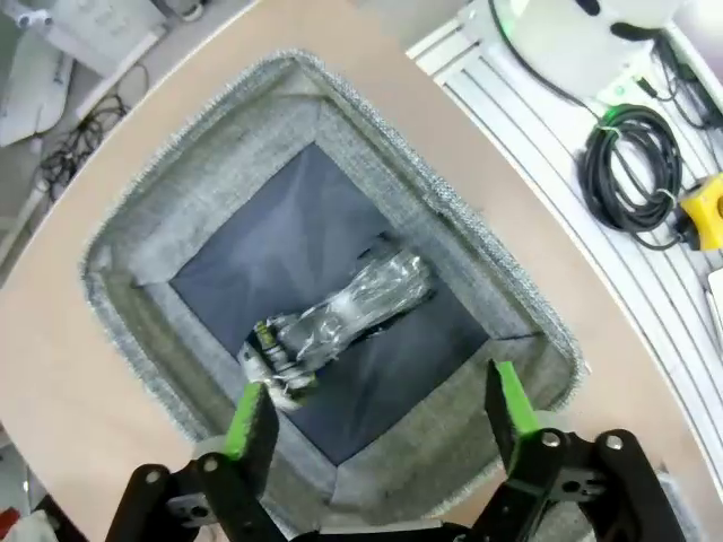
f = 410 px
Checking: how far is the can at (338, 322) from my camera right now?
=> 0.25 metres.
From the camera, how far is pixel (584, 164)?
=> 0.41 metres.
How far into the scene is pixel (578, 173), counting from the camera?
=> 0.42 metres.
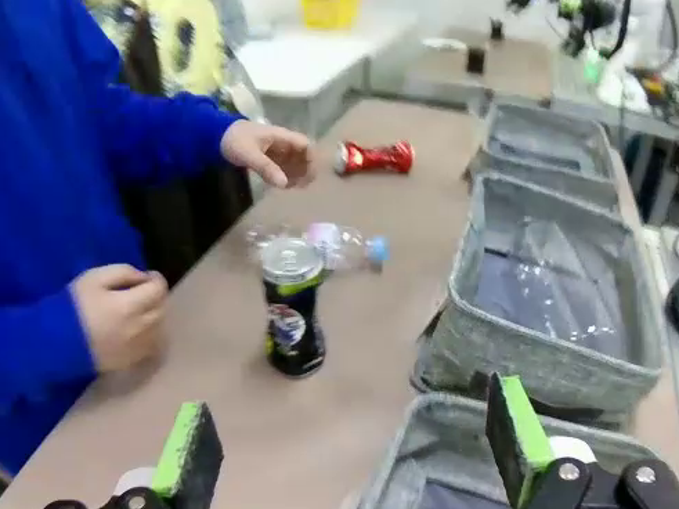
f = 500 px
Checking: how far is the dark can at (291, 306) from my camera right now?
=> 0.44 metres.
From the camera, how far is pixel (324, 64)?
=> 1.39 metres.
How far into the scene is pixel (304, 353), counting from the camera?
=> 0.47 metres.
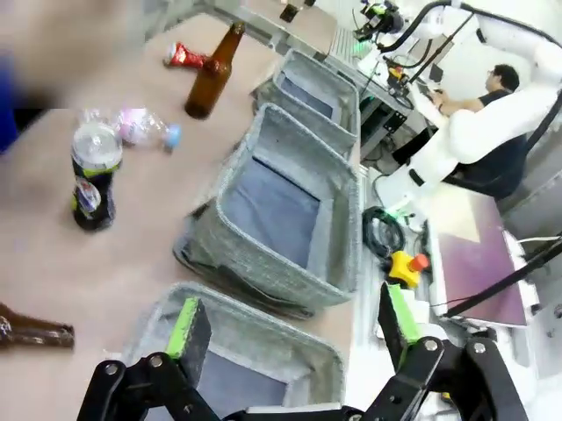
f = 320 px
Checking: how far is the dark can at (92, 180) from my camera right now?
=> 0.29 metres.
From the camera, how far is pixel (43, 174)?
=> 0.35 metres.
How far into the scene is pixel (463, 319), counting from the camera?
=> 0.74 metres.
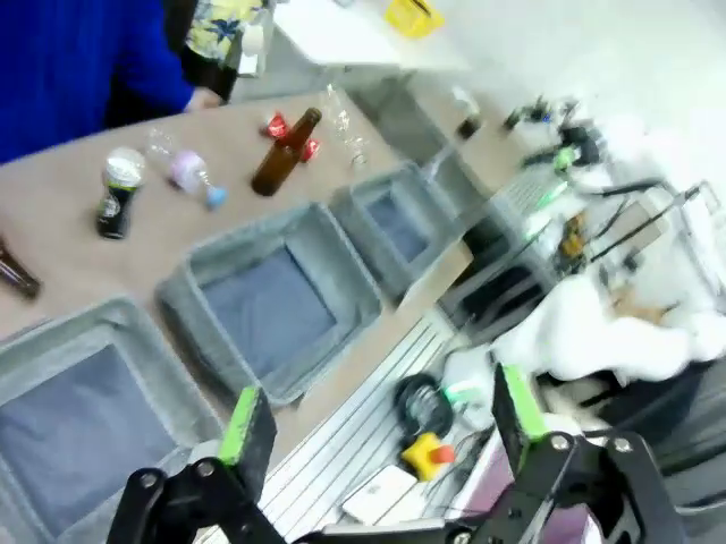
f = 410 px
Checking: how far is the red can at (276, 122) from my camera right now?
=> 0.79 metres.
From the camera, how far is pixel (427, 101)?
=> 1.82 metres.
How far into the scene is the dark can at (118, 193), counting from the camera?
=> 0.45 metres.
